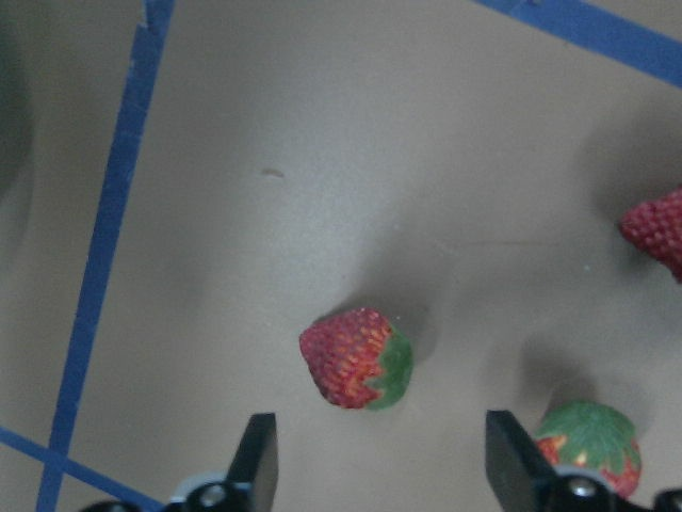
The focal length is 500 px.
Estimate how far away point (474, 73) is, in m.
0.14
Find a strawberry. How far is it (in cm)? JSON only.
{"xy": [358, 357], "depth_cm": 14.8}
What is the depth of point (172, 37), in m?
0.15
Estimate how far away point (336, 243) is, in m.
0.16
